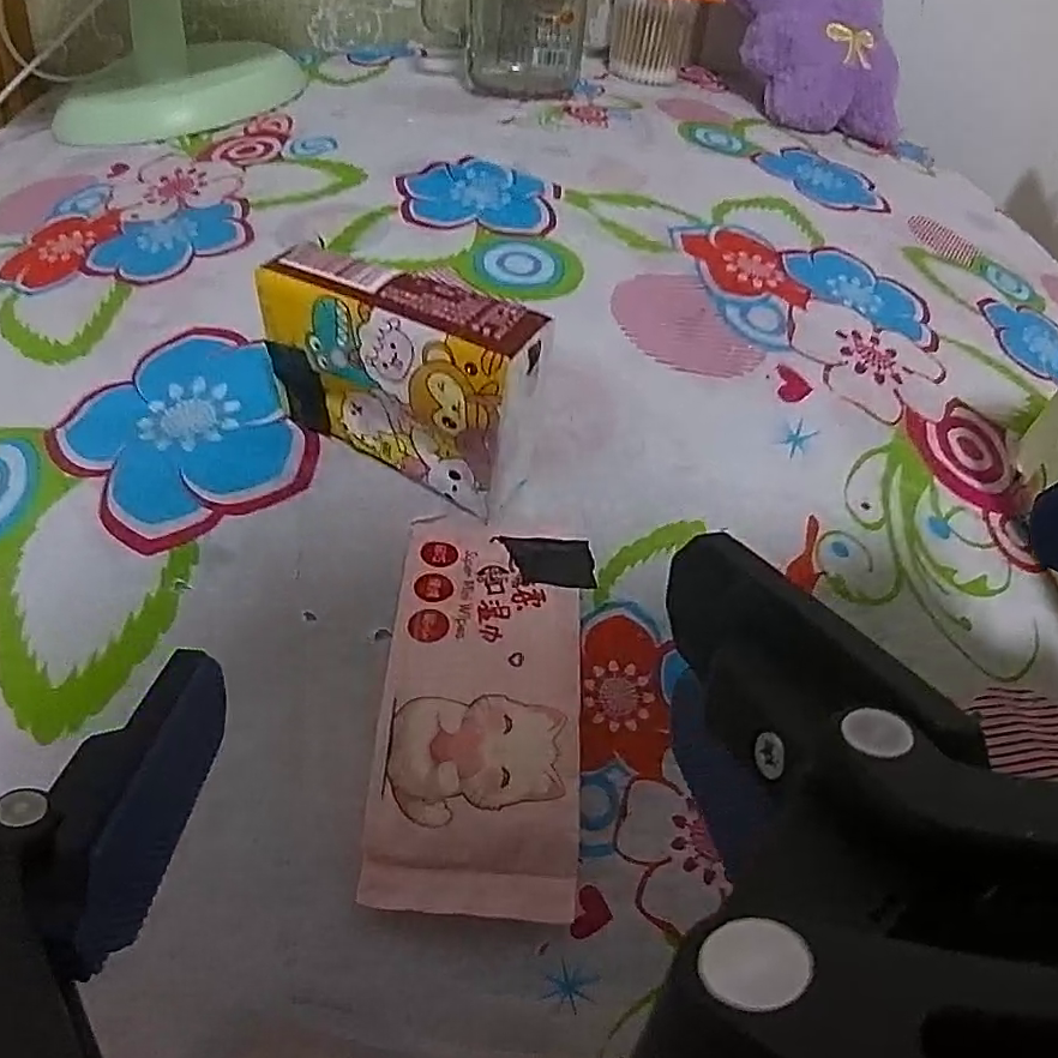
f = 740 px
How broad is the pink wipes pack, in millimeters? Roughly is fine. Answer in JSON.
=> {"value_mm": 39}
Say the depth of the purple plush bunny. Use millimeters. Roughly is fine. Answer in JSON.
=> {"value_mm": 400}
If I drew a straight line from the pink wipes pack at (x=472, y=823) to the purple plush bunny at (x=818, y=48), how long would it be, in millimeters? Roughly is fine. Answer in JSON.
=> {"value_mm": 514}
